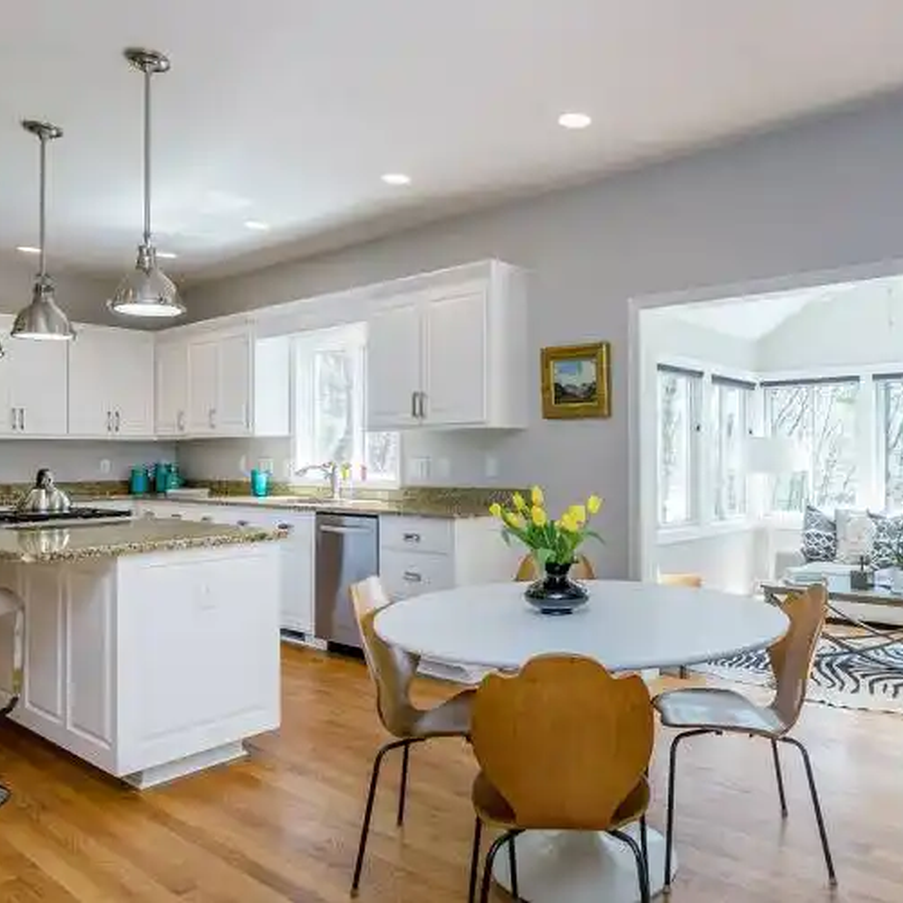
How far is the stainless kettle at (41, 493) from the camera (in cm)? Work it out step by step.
Edges: (18, 503), (71, 503)
Real span ~ 24.9 cm
Apparent span = 71 - 18 = 53 px
Focal length ~ 850 px
Distance from the camera = focal length * real span / apparent span = 850 * 24.9 / 53 = 399.3 cm
